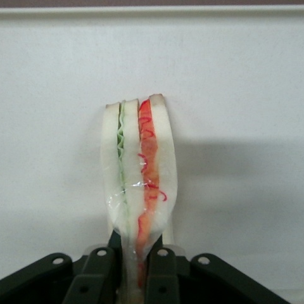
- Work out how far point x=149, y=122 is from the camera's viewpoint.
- ~6.6 inches
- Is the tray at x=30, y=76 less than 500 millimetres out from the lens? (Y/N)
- Y
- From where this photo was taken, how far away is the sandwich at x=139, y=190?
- ~5.6 inches
